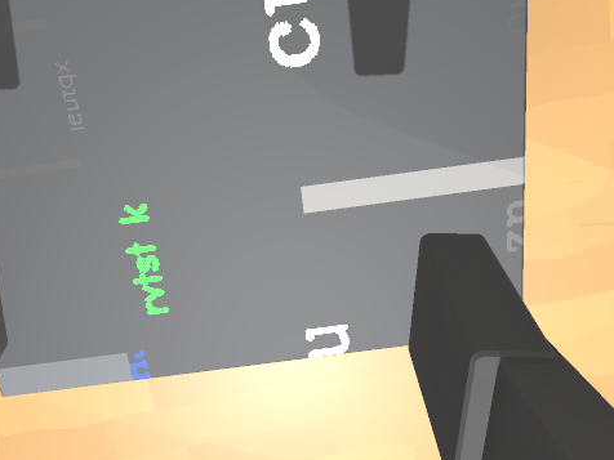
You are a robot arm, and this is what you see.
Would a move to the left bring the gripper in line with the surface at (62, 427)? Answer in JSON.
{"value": true}

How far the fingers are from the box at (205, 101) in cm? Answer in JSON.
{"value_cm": 5.3}

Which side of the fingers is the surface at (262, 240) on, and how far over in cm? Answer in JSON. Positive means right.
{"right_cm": 0.9}

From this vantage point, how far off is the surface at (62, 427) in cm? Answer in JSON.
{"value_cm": 23.0}

